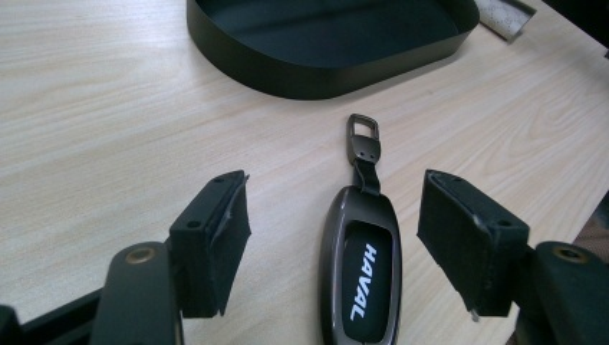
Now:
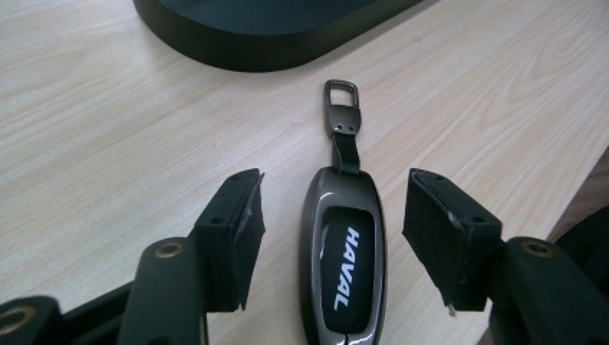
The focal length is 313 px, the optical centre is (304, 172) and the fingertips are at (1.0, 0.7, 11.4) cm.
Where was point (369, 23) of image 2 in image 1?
[390, 72]
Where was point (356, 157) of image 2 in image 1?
[377, 181]
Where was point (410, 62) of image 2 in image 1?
[423, 110]
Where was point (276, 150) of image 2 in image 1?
[302, 167]
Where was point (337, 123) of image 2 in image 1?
[359, 150]
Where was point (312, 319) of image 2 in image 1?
[329, 325]
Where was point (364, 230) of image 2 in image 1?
[381, 248]
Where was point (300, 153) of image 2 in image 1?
[324, 172]
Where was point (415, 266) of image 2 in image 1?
[429, 288]
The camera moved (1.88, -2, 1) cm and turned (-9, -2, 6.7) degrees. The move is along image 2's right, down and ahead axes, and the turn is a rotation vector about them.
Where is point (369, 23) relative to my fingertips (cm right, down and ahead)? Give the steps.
Same point in image 1: (390, 72)
Lens distortion: small
Corrected for the turn = (390, 72) rotated by (9, 2, -6.7) degrees = (392, 2)
Parallax in x = 392 - 369 = 23 px
Pixels from centre = 392 - 304 = 88 px
Depth = (focal length × move right - pixels from centre × move ahead) / parallax = (313 × 1.88 - 88 × 1) / 23 = (588.44 - 88) / 23 = 500.44 / 23 = 21.8 cm
Right of the camera = (x - centre x) × depth / focal length = (369 - 304) × 21.8 / 313 = 4.5 cm
Down from the camera = (y - centre y) × depth / focal length = (23 - 172) × 21.8 / 313 = -10.4 cm
Offset = (right, down, depth) - fingertips = (4.5, -10.4, 21.8) - (1.0, 0.7, 11.4) = (3.5, -11.1, 10.4) cm
Between the fingers? no
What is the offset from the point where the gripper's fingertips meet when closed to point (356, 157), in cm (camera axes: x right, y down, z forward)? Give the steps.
Same point in image 1: (377, 181)
Lens distortion: small
Corrected for the turn = (377, 181) rotated by (9, 2, -6.7) degrees = (387, 122)
Parallax in y = 122 - 157 = -35 px
Pixels from centre = 122 - 172 = -50 px
Depth = (focal length × move down - pixels from centre × move ahead) / parallax = (313 × (-2) - (-50) × 1) / (-35) = (-626 - (-50)) / (-35) = -576 / (-35) = 16.5 cm
Right of the camera = (x - centre x) × depth / focal length = (356 - 304) × 16.5 / 313 = 2.7 cm
Down from the camera = (y - centre y) × depth / focal length = (157 - 172) × 16.5 / 313 = -0.8 cm
Offset = (right, down, depth) - fingertips = (2.7, -0.8, 16.5) - (1.0, 0.7, 11.4) = (1.7, -1.5, 5.1) cm
Between the fingers? no
